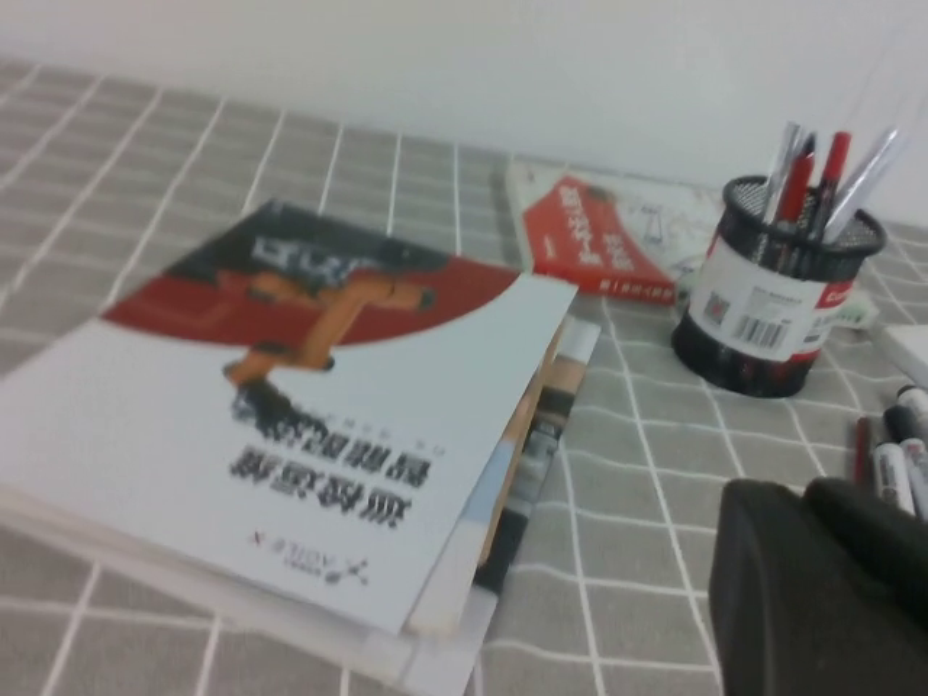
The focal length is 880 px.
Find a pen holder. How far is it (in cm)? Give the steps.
Location: (772, 289)
Opposite edges: (726, 387), (815, 192)
Size in the image = √((815 − 726)² + (387 − 192)²) = 214 px
Actual size ≈ 12.3 cm
Distance = focal length × actual size / size in the image = 880 × 12.3 / 214 = 50.6 cm
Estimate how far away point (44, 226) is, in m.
0.539
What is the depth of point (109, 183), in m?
0.600
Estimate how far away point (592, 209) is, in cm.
66.6
